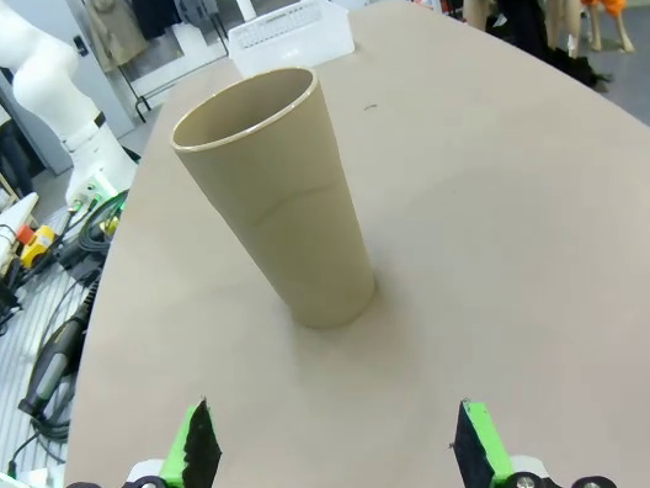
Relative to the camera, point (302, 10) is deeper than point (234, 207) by 66.3 cm.
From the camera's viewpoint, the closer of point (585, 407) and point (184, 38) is point (585, 407).
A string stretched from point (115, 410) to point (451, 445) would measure 25.9 cm.
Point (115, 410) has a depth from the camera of 31.5 cm.
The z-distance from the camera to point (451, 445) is 21.8 cm.
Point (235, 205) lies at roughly 22.9 cm from the camera.
